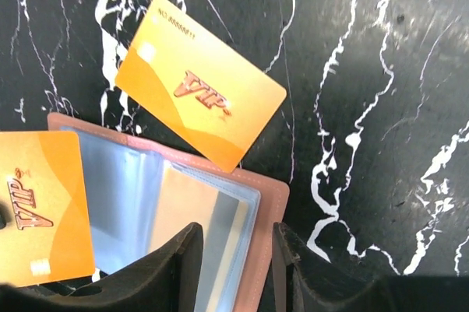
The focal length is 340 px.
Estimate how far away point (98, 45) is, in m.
0.191
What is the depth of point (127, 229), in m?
0.215
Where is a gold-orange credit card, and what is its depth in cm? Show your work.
Location: (198, 85)
Opposite edges: (134, 38), (258, 133)
Size in pixels = sqrt((258 - 134)^2 + (133 - 38)^2) = 156 px
True size: about 8.5 cm
Depth = focal length * true size / size in pixels = 340 * 8.5 / 156 = 18.5 cm
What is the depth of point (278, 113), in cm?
17.2
